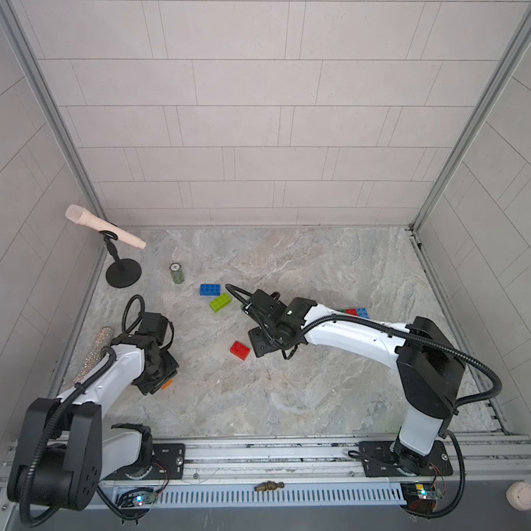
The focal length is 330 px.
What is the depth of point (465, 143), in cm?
95.2
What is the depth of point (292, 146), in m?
1.003
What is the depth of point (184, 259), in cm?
111.1
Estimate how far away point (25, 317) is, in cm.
80.6
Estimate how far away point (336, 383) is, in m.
0.854
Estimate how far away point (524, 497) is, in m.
0.673
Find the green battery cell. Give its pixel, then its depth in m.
(176, 269), 1.011 m
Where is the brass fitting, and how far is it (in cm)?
(268, 486), 69.6 cm
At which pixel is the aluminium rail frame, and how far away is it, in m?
(220, 472), 0.724 m
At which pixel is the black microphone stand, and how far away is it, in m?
(123, 273), 1.057 m
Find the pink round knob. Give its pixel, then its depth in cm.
(521, 497), 67.2 cm
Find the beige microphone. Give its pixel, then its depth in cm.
(79, 214), 84.3 cm
